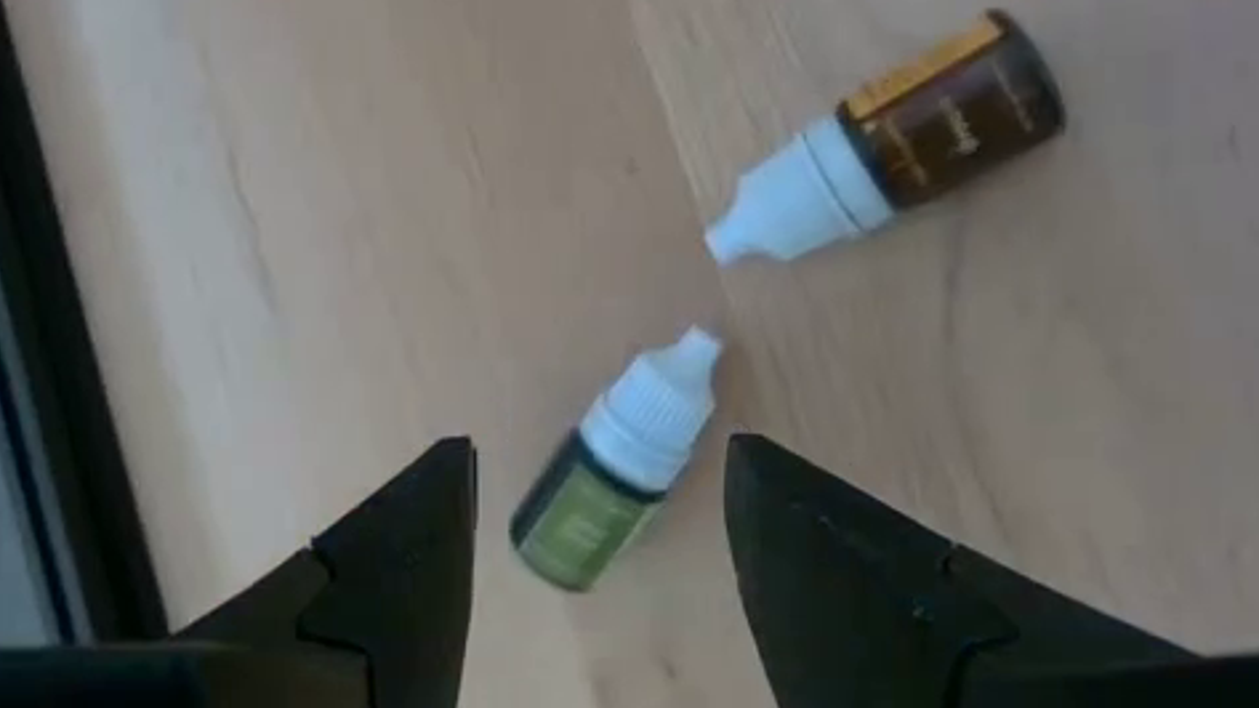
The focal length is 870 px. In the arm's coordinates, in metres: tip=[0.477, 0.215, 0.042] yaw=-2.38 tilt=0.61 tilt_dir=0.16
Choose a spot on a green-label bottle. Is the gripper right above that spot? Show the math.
Green-label bottle: pixel (616, 467)
Where the gripper would land: (672, 434)
Error right in the image: about -0.008 m
Error up in the image: about -0.005 m
Image right, in the arm's axes = (cos(yaw), sin(yaw)) = (cos(-2.38), sin(-2.38)) = (-0.724, -0.690)
Image up, in the arm's axes = (-sin(yaw), cos(yaw)) = (0.690, -0.724)
Move = error right * image right + error up * image up = -0.008 * (-0.724, -0.690) + (-0.005) * (0.690, -0.724) = (0.002, 0.009) m
New position = tip + move = (0.477, 0.215) + (0.002, 0.009) = (0.479, 0.224) m
Distance to move = sqrt(0.002^2 + 0.009^2) = 0.009 m
Lined up (within 0.02 m)? 0.009 < 0.02, so yes
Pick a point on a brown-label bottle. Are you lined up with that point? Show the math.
Brown-label bottle: pixel (887, 145)
Where the gripper would land: (672, 434)
Error right in the image: about 0.032 m
Error up in the image: about 0.041 m
Image right, in the arm's axes = (cos(yaw), sin(yaw)) = (cos(-2.38), sin(-2.38)) = (-0.724, -0.690)
Image up, in the arm's axes = (-sin(yaw), cos(yaw)) = (0.690, -0.724)
Move = error right * image right + error up * image up = 0.032 * (-0.724, -0.690) + 0.041 * (0.690, -0.724) = (0.005, -0.052) m
New position = tip + move = (0.477, 0.215) + (0.005, -0.052) = (0.482, 0.163) m
Distance to move = sqrt(0.005^2 + (-0.052)^2) = 0.052 m
Lined up (within 0.02 m)? 0.052 >= 0.02, so no
